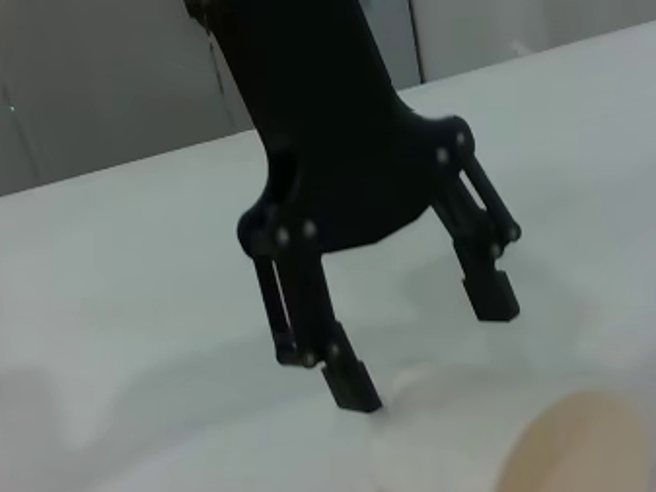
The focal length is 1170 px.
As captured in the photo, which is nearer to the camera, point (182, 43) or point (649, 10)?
point (649, 10)

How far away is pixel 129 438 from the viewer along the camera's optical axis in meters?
0.515

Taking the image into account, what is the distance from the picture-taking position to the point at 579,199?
0.638m

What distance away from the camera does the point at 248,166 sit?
29.63 inches

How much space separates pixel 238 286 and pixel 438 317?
0.117 metres

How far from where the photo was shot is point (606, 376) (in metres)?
0.496

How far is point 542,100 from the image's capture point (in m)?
0.764

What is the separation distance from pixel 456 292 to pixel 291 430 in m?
0.122

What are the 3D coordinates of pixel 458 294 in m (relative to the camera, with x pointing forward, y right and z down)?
(0.572, 0.064, 0.024)

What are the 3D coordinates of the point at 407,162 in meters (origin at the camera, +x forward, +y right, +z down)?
(0.378, 0.026, -0.027)

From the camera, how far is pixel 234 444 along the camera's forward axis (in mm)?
498

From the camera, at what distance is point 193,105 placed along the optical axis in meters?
1.738

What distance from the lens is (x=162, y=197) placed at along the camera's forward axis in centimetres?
73.3

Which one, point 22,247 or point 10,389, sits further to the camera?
point 22,247

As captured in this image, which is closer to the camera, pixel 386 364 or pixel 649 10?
pixel 386 364

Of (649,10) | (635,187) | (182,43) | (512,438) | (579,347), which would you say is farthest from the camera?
(182,43)

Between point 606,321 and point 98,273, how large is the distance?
0.284m

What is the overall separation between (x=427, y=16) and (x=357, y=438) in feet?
3.958

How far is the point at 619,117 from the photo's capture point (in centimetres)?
71.9

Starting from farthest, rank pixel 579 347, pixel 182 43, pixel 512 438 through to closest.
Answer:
pixel 182 43, pixel 579 347, pixel 512 438

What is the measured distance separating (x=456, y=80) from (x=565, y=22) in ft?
1.230

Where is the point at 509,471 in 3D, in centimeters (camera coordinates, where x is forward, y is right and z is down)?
(38.4, 5.9, 7.4)

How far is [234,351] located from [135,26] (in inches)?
46.65
